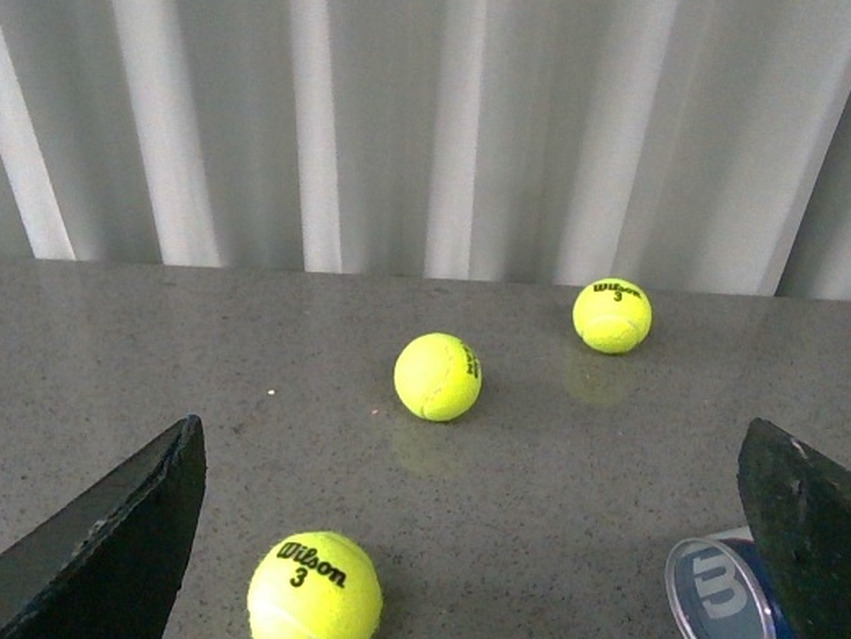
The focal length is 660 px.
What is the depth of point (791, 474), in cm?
8.8
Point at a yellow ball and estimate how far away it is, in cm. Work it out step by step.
Position in the image: (315, 593)
Edges: (247, 603), (382, 603)
Apparent span = 382 - 247 = 135 px
Real span ≈ 6.7 cm
Depth = focal length × real span / apparent span = 660 × 6.7 / 135 = 32.8 cm
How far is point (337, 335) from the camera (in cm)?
60.7
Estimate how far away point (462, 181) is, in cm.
65.1
